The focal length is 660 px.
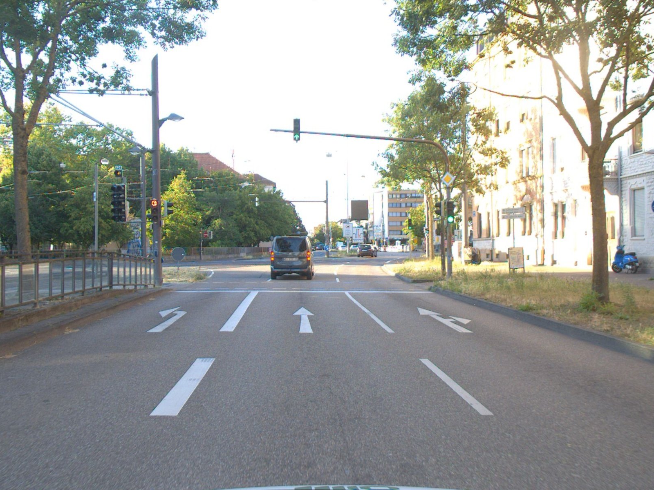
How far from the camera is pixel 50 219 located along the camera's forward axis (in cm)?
6425

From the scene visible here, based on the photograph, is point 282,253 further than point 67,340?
Yes

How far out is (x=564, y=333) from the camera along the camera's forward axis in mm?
12042

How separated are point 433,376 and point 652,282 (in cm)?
1821

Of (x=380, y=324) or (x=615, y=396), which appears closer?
(x=615, y=396)

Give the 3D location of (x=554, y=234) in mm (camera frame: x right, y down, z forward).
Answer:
(13178, -546, 38633)

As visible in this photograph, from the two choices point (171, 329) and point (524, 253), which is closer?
point (171, 329)

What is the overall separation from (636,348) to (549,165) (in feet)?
101

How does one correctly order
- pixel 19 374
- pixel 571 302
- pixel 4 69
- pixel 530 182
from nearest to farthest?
pixel 19 374 < pixel 4 69 < pixel 571 302 < pixel 530 182

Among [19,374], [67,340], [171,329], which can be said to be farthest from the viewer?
[171,329]

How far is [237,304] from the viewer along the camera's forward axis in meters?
17.3

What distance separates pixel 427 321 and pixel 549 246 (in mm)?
27643

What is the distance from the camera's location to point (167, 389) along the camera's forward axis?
704cm

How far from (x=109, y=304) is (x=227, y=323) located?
3.89m

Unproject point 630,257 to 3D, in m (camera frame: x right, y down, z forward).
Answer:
(12.94, 0.53, 28.48)

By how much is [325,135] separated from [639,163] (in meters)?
14.1

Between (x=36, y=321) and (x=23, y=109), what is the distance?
178 inches

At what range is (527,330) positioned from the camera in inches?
492

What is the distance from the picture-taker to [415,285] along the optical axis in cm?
2669

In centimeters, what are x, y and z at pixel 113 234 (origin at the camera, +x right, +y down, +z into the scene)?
(-2238, -102, 6856)

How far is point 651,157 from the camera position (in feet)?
92.1

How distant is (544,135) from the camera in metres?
39.5

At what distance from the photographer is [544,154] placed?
39.6 m
